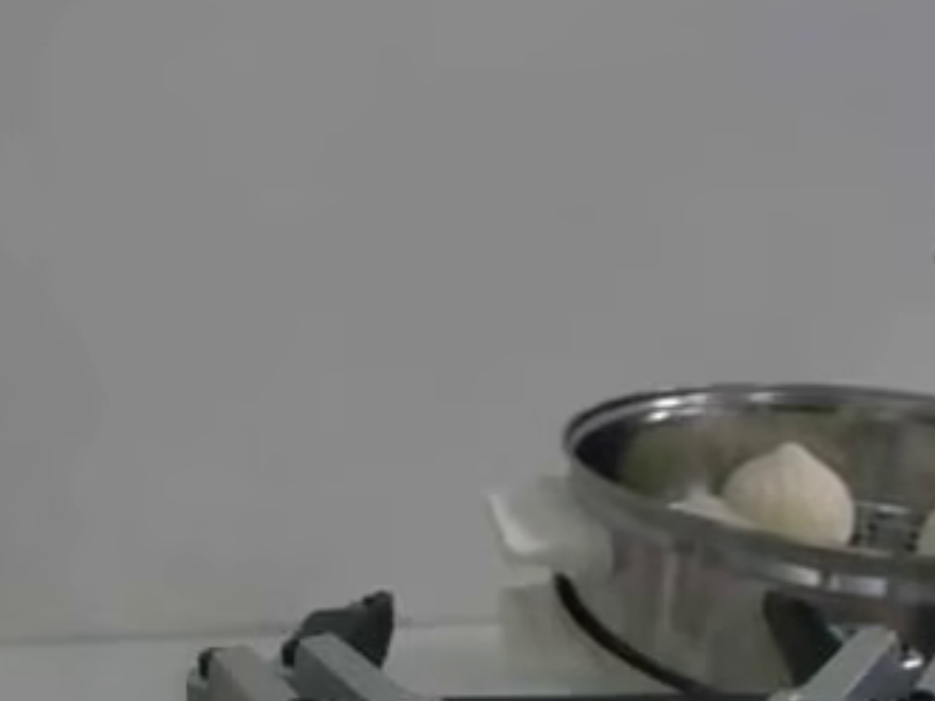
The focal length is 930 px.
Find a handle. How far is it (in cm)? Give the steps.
Location: (555, 541)
Opposite edges: (495, 527), (603, 527)
Apparent size = 603 - 495 = 108 px
Physical size ≈ 4.9 cm
Depth = focal length * physical size / apparent size = 930 * 4.9 / 108 = 42.2 cm
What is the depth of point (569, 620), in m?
0.420
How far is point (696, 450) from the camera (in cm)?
54.3
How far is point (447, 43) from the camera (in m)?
0.643
